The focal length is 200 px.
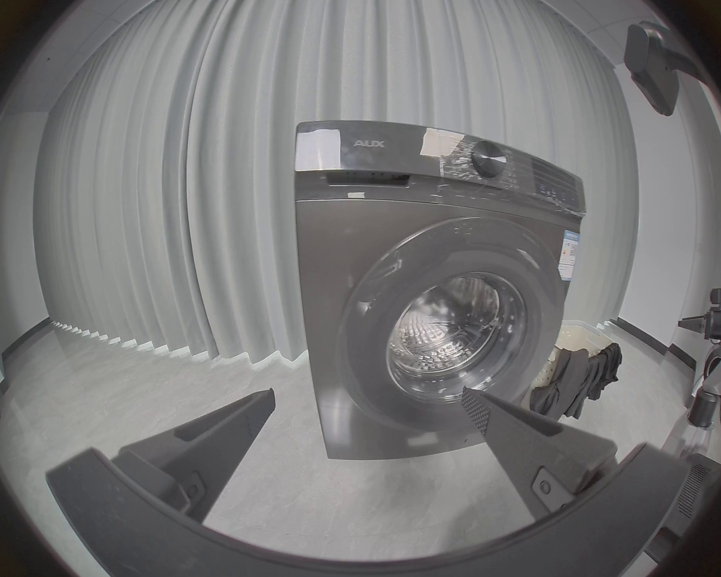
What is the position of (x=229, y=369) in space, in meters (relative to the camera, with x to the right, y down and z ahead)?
(-0.675, 0.416, 0.880)

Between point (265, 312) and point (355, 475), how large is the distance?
2.572 ft

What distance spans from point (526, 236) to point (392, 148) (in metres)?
0.249

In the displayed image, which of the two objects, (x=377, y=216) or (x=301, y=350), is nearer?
(x=377, y=216)

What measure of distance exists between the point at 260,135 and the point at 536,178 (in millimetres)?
909

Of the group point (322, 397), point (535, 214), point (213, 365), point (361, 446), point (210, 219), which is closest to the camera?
point (535, 214)

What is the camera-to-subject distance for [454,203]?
27.7cm

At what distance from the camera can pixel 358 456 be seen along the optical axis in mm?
500

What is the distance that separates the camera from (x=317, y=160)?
0.251 m

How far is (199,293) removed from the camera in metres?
0.804

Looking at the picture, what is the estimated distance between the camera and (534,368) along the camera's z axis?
1.151ft

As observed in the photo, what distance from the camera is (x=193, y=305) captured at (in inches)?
31.62

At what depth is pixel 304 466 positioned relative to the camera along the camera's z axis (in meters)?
0.488

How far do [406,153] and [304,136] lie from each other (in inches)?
5.88

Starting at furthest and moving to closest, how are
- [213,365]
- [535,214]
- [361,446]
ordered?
1. [213,365]
2. [361,446]
3. [535,214]

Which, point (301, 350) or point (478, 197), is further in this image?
point (301, 350)

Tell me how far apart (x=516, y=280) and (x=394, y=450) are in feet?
1.842

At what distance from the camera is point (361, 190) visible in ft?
0.895

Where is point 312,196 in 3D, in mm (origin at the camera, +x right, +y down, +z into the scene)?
(-70, -136, 277)

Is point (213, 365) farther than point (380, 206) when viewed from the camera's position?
Yes

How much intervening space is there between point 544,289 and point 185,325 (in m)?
1.426

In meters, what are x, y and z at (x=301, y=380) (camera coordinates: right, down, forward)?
(-0.272, 0.424, 0.858)

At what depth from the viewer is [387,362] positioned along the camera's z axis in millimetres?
362
